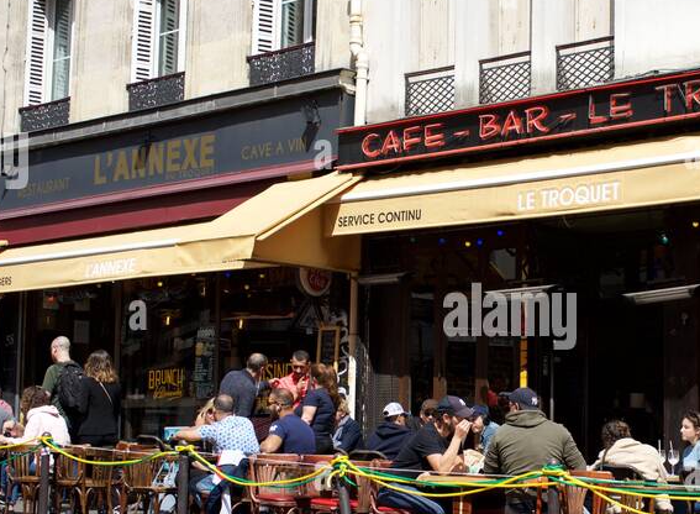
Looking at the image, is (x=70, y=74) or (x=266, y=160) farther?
(x=70, y=74)

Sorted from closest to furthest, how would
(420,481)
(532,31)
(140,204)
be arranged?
(420,481) → (532,31) → (140,204)

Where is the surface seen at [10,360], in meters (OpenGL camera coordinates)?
(-5.09, -1.59, -20.73)

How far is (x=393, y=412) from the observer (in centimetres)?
1192

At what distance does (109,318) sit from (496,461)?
10.6m

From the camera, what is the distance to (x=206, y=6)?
18.1m

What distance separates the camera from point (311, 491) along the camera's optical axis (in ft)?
36.2

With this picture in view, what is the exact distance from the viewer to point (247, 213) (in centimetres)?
1526

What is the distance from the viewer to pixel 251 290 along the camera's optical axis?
17.2 metres

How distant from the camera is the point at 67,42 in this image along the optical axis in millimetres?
20785

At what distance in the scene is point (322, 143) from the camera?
15993 millimetres

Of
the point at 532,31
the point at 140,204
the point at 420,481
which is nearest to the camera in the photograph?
the point at 420,481

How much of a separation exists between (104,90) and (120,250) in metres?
3.72

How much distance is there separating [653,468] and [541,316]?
15.2 feet

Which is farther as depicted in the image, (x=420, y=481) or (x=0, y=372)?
(x=0, y=372)

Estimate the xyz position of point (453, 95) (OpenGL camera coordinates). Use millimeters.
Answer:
(1181, 1814, -15153)

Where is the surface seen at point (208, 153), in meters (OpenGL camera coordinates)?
(-1.78, 1.29, -17.38)

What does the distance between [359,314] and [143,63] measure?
5.68 m

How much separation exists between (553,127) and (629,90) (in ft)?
3.03

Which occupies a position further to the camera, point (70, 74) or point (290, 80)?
point (70, 74)

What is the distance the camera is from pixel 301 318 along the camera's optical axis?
16435 millimetres

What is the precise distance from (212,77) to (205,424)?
6081 millimetres

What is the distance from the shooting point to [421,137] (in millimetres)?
14855
